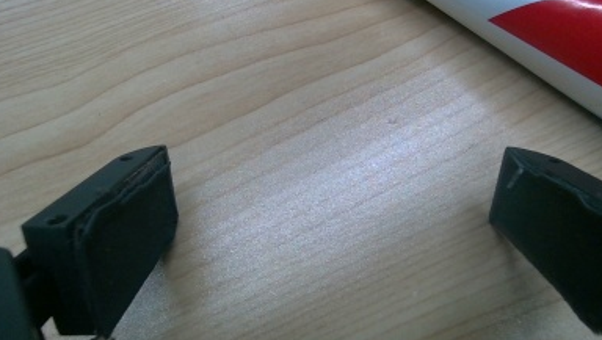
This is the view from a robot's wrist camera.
The tube seen at (x=576, y=41) has a depth from the camera of 95mm.
The segment joining the tube seen at (x=576, y=41) and pixel (x=256, y=223) has a length of 107mm.
Pixel (x=256, y=223) is at a depth of 99mm.
